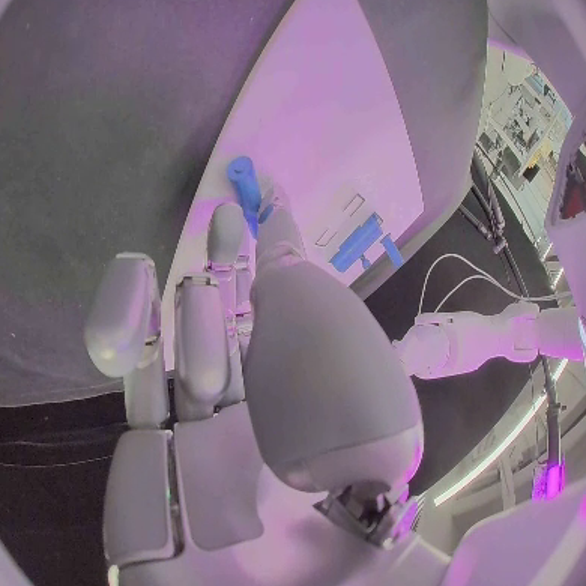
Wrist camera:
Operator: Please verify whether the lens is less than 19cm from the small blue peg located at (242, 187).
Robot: Yes
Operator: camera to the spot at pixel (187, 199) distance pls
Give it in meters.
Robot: 0.101m
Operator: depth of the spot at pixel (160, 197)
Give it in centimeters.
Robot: 9.0cm
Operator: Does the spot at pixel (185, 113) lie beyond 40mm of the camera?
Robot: Yes
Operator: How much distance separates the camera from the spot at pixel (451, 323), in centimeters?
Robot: 37.0cm
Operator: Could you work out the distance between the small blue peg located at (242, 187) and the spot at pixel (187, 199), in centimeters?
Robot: 3.4cm
